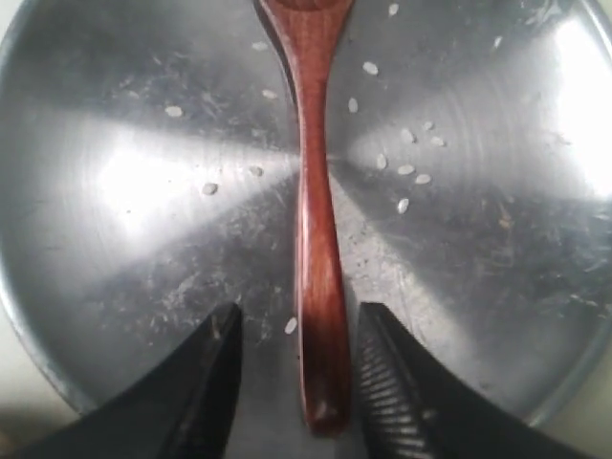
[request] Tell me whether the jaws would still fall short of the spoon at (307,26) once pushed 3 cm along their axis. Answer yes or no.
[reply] Yes.
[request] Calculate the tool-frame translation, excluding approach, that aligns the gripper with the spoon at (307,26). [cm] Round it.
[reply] Right by 0 cm, up by 7 cm.
